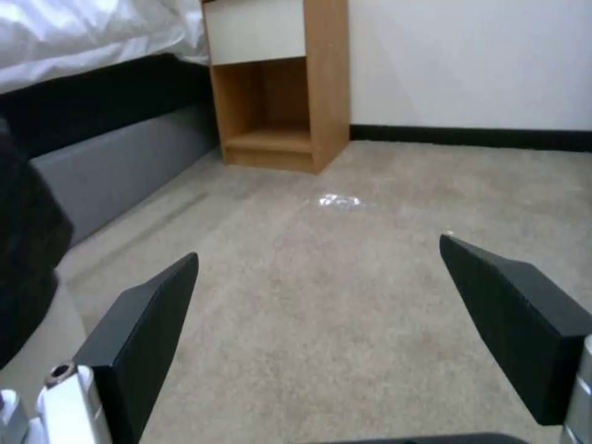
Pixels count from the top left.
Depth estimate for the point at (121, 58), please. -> The point at (121, 58) sits about 802 millimetres away.
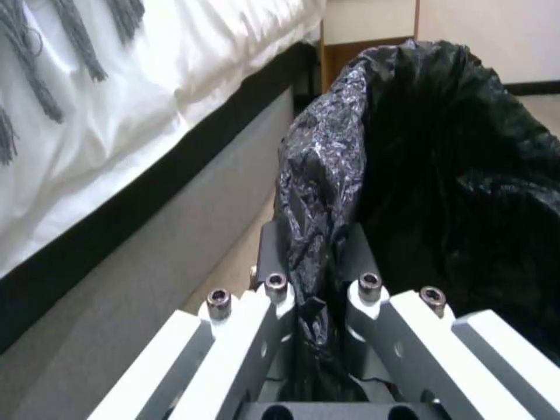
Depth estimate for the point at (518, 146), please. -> The point at (518, 146) sits about 170 millimetres away.
